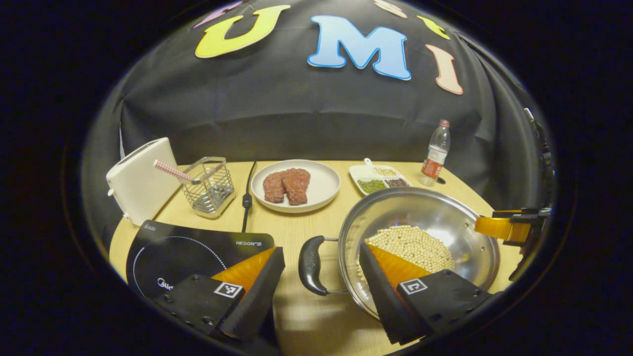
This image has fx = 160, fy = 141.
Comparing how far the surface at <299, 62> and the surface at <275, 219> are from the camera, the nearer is the surface at <275, 219>.
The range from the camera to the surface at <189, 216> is 272 millimeters.
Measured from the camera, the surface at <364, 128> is 461 millimeters away.
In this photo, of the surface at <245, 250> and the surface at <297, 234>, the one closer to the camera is the surface at <245, 250>.
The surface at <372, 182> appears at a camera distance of 390 millimeters.
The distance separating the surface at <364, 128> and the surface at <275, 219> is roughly 397 millimeters.
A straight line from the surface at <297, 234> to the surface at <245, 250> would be 117 millimeters long.
